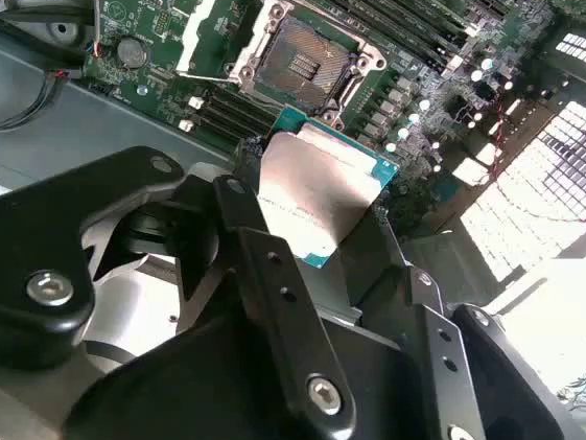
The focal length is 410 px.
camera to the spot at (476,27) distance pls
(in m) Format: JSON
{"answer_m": 0.277}
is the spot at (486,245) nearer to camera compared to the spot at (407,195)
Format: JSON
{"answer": true}
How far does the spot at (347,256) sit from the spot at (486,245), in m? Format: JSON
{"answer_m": 0.191}
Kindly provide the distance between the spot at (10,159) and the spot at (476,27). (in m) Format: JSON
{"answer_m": 0.297}
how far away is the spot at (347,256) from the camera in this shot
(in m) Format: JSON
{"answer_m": 0.151}
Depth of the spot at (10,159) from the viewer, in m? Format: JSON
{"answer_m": 0.212}
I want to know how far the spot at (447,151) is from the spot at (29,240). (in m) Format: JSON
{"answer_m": 0.326}
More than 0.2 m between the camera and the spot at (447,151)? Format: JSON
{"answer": true}
